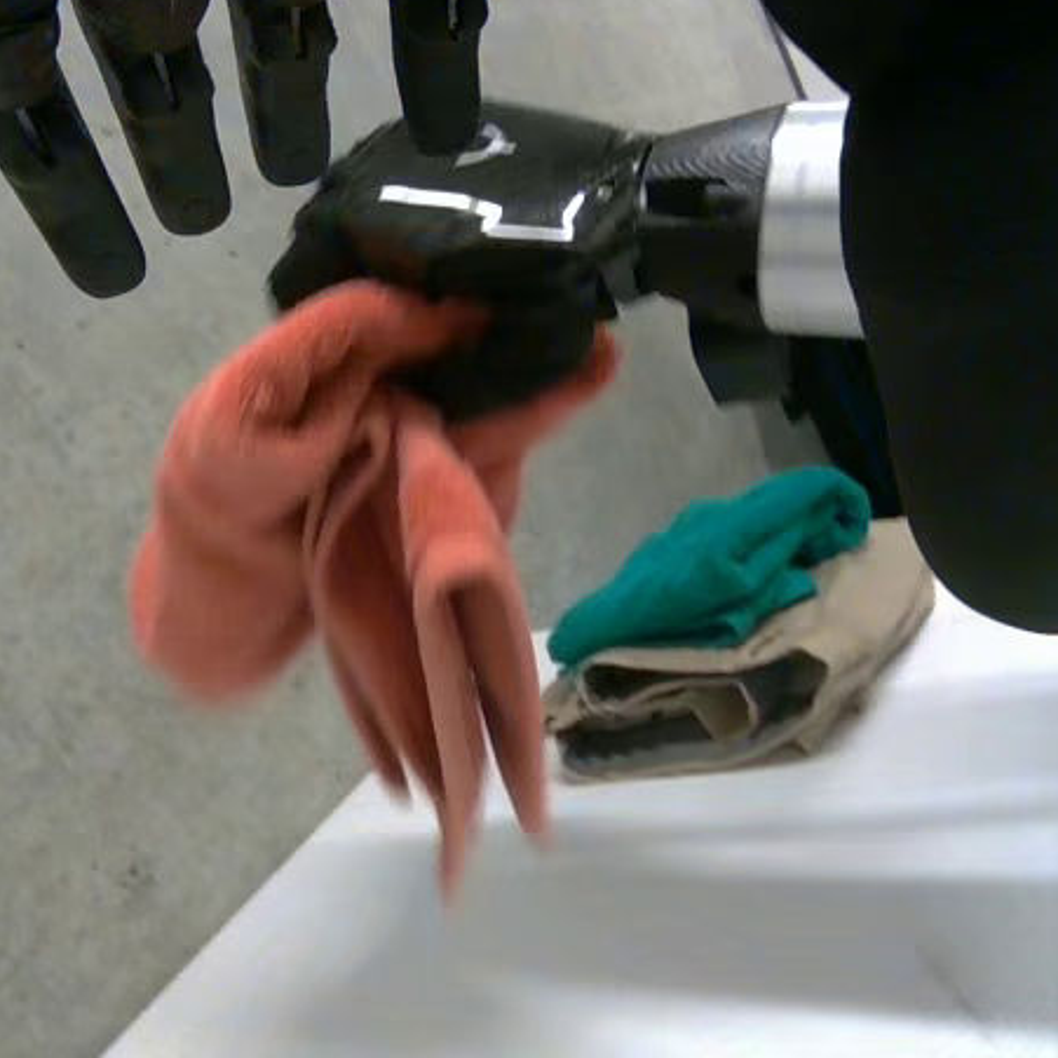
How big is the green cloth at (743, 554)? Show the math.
Real size: about 20.9 cm
Endpoints: (589, 656), (852, 484)
Size in the image = sqrt((852 - 589)^2 + (656 - 484)^2) = 314 px
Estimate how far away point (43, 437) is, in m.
0.672
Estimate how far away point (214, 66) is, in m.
0.894
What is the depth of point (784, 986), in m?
0.381
